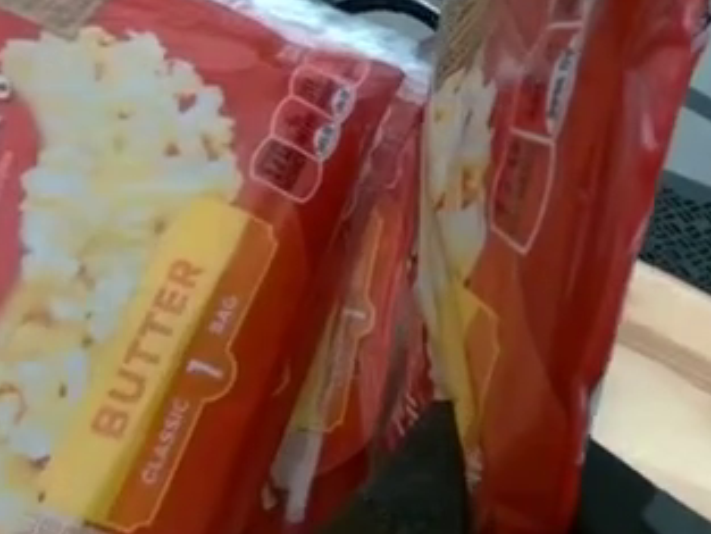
The camera depth at pixel (x=703, y=414) is 29.5 cm.
The camera depth at pixel (x=296, y=355) is 13.9 cm.
Measured from the camera, pixel (x=114, y=23) sits behind pixel (x=616, y=471) by 7.1 cm.
The depth of pixel (x=198, y=62) is 14.9 cm.
Along the camera's viewing axis, pixel (x=155, y=60) is 14.7 cm out.
Going straight from pixel (x=212, y=421) to pixel (x=198, y=62) covers 7.0 cm.
The segment joining pixel (x=155, y=60) and pixel (x=296, y=355) has a length of 6.3 cm.
